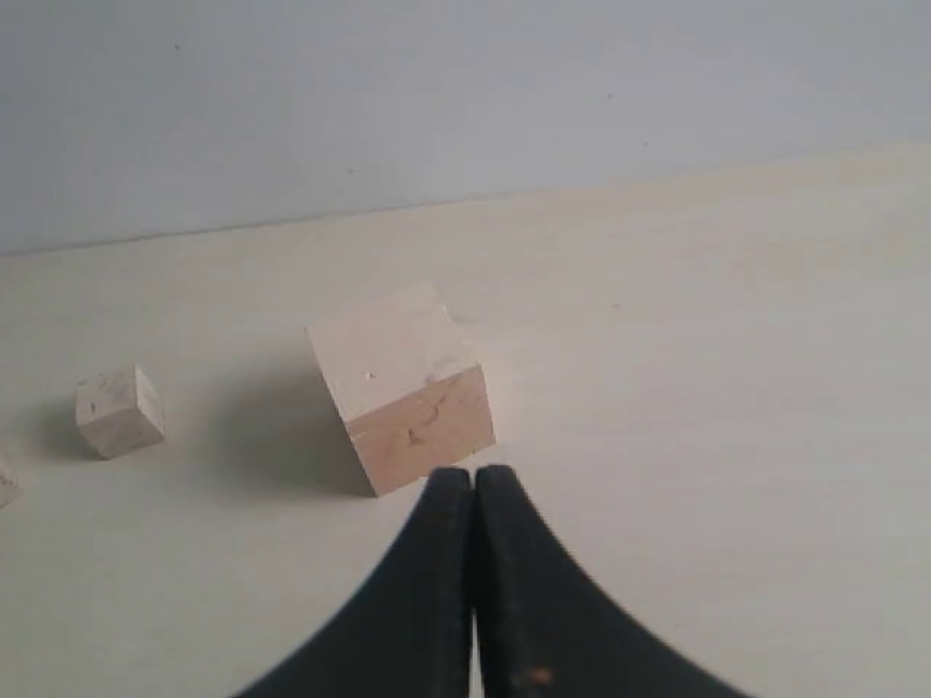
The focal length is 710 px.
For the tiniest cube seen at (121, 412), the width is 2 in.
